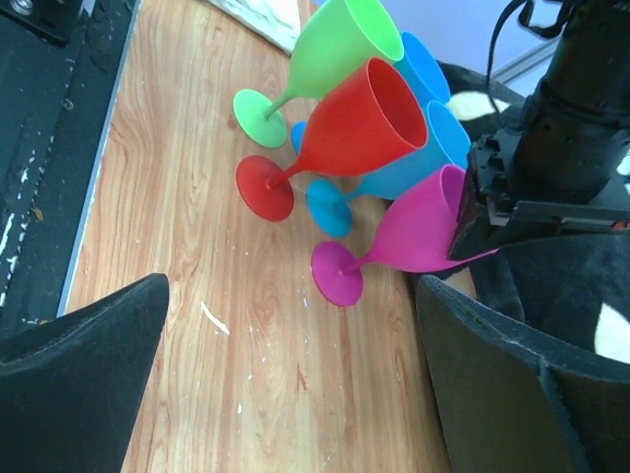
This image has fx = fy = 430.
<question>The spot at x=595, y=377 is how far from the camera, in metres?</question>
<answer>roughly 0.062 metres</answer>
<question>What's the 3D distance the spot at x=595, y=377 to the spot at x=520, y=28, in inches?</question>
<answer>roughly 36.4 inches</answer>
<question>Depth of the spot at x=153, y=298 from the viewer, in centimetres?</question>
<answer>roughly 13.5 centimetres</answer>
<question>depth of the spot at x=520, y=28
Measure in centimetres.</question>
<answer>roughly 80.6 centimetres</answer>
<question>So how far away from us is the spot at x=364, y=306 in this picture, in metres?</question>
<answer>roughly 0.485 metres</answer>
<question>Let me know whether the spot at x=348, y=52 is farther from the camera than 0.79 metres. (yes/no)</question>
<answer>no</answer>
